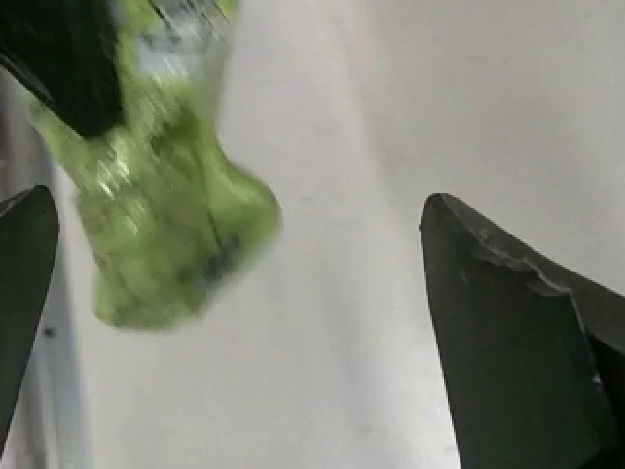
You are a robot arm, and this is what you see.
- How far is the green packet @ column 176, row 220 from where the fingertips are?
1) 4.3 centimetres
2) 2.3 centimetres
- 2) 2.3 centimetres
